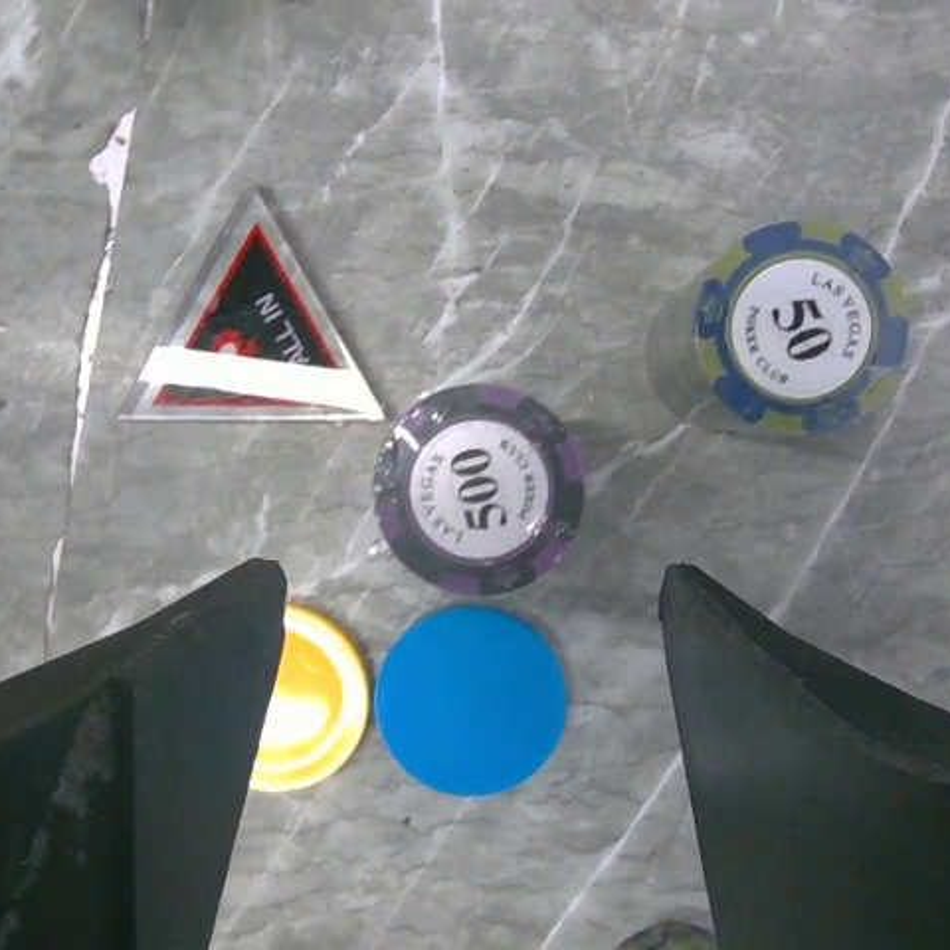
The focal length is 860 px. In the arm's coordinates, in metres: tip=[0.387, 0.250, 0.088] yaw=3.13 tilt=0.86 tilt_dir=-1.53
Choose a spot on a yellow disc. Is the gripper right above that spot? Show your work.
Yellow disc: at (319, 701)
Going straight down, the gripper lands at: (473, 569)
Offset right in the image ≈ -0.046 m
Offset up in the image ≈ -0.043 m
Image right, in the arm's axes = (cos(yaw), sin(yaw)) = (cos(3.13), sin(3.13)) = (-1.000, 0.012)
Image up, in the arm's axes = (-sin(yaw), cos(yaw)) = (-0.012, -1.000)
Move = offset right × image right + offset up × image up = -0.046 × (-1.000, 0.012) + (-0.043) × (-0.012, -1.000) = (0.047, 0.042) m
Goal = tip + move = (0.387, 0.250) + (0.047, 0.042) = (0.434, 0.292) m
Distance to move = √(0.047² + 0.042²) = 0.063 m
Lined up (within 0.02 m)? 0.063 ≥ 0.02, so no
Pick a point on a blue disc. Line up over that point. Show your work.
Blue disc: at (470, 693)
Going straight down, the gripper lands at: (473, 569)
Offset right in the image ≈ -0.007 m
Offset up in the image ≈ -0.040 m
Image right, in the arm's axes = (cos(yaw), sin(yaw)) = (cos(3.13), sin(3.13)) = (-1.000, 0.012)
Image up, in the arm's axes = (-sin(yaw), cos(yaw)) = (-0.012, -1.000)
Move = offset right × image right + offset up × image up = -0.007 × (-1.000, 0.012) + (-0.040) × (-0.012, -1.000) = (0.007, 0.040) m
Goal = tip + move = (0.387, 0.250) + (0.007, 0.040) = (0.394, 0.290) m
Distance to move = √(0.007² + 0.040²) = 0.041 m
Lined up to begin with (within 0.02 m)? 0.041 ≥ 0.02, so no
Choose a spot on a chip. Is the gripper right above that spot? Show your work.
Chip: at (481, 466)
Going straight down, the gripper lands at: (473, 569)
Offset right in the image ≈ 0.002 m
Offset up in the image ≈ 0.019 m
Image right, in the arm's axes = (cos(yaw), sin(yaw)) = (cos(3.13), sin(3.13)) = (-1.000, 0.012)
Image up, in the arm's axes = (-sin(yaw), cos(yaw)) = (-0.012, -1.000)
Move = offset right × image right + offset up × image up = 0.002 × (-1.000, 0.012) + 0.019 × (-0.012, -1.000) = (-0.002, -0.019) m
Goal = tip + move = (0.387, 0.250) + (-0.002, -0.019) = (0.385, 0.231) m
Distance to move = √((-0.002)² + (-0.019)²) = 0.019 m
Lined up (within 0.02 m)? 0.019 < 0.02, so yes
